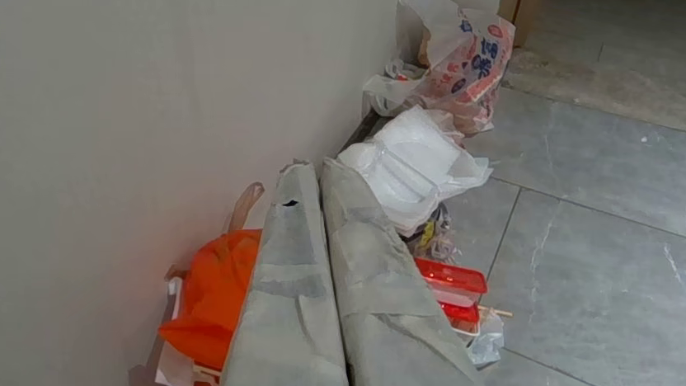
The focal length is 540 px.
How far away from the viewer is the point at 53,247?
48.1 cm

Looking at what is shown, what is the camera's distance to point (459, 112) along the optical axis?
1.277 meters

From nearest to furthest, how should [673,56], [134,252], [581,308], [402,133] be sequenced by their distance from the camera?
1. [134,252]
2. [581,308]
3. [402,133]
4. [673,56]

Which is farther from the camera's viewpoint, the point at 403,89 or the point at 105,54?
the point at 403,89

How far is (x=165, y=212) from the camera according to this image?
0.636 m

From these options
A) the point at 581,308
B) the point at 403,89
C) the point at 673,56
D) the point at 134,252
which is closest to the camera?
the point at 134,252

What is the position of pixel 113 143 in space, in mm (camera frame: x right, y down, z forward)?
(-232, -50, 515)

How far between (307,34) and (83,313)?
53.0cm

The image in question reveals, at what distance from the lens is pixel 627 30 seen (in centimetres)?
177.6

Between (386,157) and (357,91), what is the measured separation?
0.202m

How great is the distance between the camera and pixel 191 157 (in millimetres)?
653

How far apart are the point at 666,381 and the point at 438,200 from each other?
0.448 m

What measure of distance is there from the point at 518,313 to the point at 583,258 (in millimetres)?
200

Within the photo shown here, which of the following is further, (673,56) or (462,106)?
(673,56)

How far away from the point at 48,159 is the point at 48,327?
0.605 ft

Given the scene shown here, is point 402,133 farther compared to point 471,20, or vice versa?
point 471,20

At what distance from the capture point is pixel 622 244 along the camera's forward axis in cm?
111.3

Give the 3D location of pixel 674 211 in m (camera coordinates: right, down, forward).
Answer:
(0.669, 0.039, 1.191)

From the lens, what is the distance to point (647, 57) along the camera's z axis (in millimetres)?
1651

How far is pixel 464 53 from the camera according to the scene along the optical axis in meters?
1.223

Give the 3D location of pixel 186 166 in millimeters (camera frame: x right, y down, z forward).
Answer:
(-195, -33, 648)

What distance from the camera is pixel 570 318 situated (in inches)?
38.52

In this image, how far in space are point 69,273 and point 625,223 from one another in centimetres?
105.5
